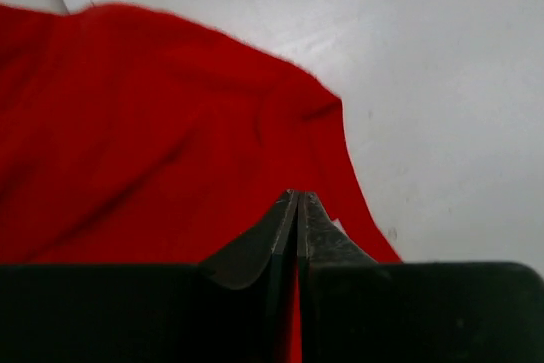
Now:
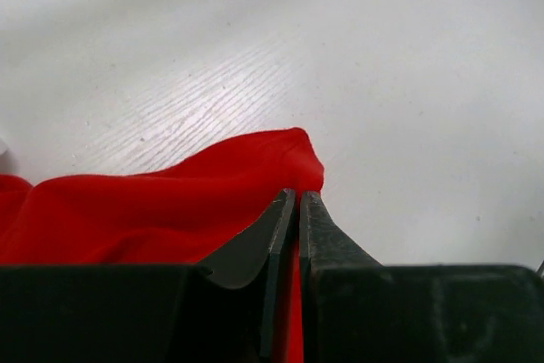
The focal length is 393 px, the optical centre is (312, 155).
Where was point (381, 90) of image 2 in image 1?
[530, 59]
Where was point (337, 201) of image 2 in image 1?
[455, 171]
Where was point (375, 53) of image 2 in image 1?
[532, 14]
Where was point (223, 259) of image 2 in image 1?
on the gripper
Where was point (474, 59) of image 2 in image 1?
out of view
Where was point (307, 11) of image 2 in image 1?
out of view
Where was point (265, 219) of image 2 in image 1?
on the gripper
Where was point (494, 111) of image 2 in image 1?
out of view
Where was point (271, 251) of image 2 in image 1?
on the gripper
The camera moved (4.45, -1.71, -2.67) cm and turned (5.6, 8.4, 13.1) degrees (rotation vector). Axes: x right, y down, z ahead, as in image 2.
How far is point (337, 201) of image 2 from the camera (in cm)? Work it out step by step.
Match in image 1: (455, 171)
Lens distortion: small
With the camera's turn undone = (455, 171) rotated by (-5.6, -8.4, -13.1) degrees = (398, 183)
Parallax in x = 398 − 337 = 61 px
Pixels from centre = 398 − 312 = 86 px
Depth = (focal length × move right − pixels from centre × move ahead) ÷ parallax = (393 × 4.45 − 86 × (-2.67)) ÷ 61 = (1748.85 − (-229.62)) ÷ 61 = 1978.47 ÷ 61 = 32.4 cm
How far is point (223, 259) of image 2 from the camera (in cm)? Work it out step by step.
Match in image 1: it moves with the camera, so can't triangulate
Depth by eye ≈ 8.2 cm
